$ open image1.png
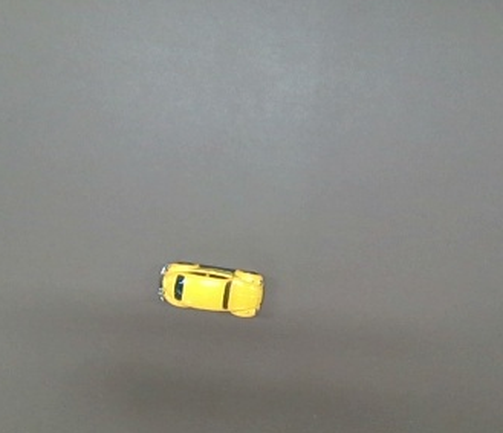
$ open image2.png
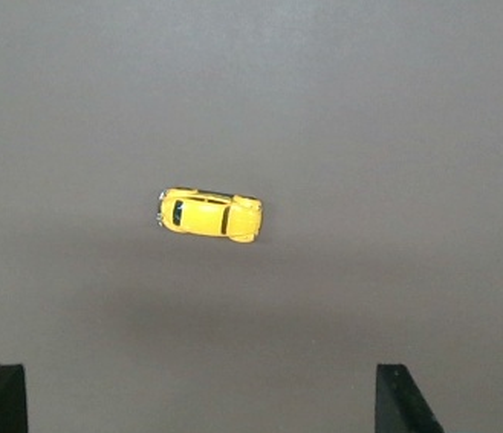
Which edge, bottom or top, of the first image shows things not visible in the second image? top
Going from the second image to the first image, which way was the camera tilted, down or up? up
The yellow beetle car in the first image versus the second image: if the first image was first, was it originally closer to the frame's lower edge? yes
